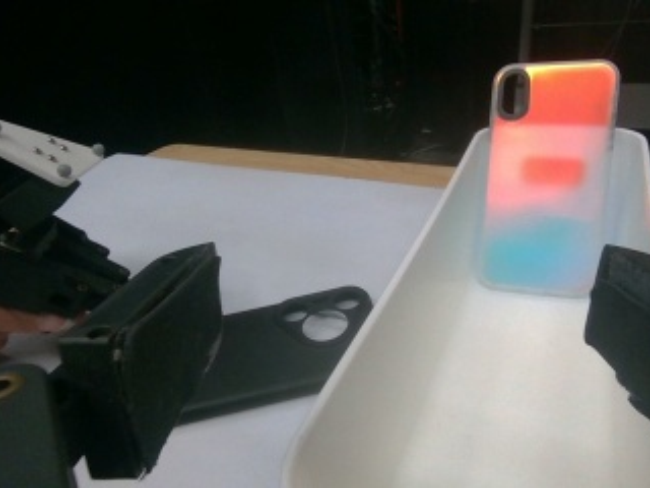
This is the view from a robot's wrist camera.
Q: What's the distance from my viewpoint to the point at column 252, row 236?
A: 41.1 cm.
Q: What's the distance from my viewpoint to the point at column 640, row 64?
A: 145.1 cm.
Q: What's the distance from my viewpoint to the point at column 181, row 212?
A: 47.9 cm.
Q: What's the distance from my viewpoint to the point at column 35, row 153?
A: 24.3 cm.
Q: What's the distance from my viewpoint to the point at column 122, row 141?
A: 140.0 cm.
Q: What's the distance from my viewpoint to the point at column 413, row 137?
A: 216.4 cm.
